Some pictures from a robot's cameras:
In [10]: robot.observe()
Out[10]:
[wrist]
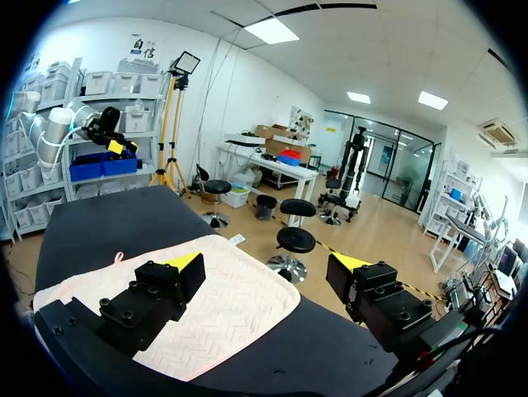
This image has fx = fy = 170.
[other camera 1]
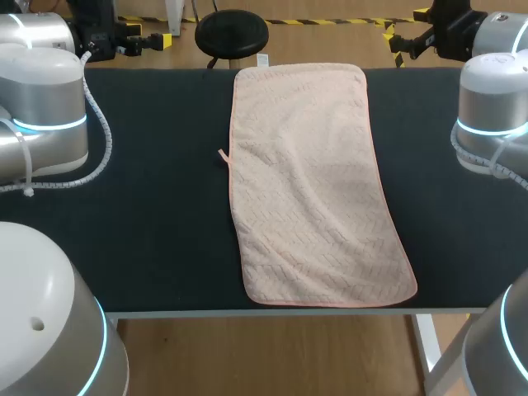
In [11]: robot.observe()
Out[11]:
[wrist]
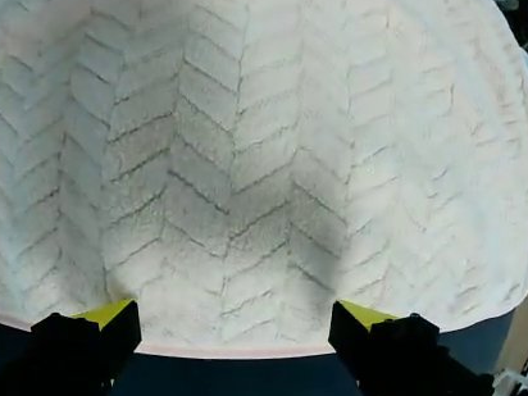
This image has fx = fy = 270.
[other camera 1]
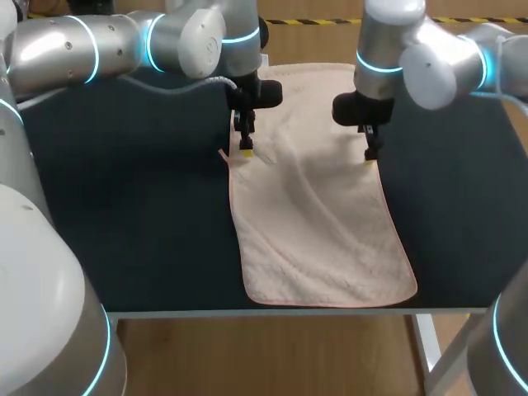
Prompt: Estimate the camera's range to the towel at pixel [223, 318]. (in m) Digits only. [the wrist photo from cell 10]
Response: 0.28

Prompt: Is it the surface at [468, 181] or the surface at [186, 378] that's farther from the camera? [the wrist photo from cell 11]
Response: surface at [468, 181]

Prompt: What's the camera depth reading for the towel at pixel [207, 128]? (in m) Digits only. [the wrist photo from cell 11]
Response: 0.11

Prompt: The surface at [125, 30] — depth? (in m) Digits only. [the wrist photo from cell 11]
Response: 0.10

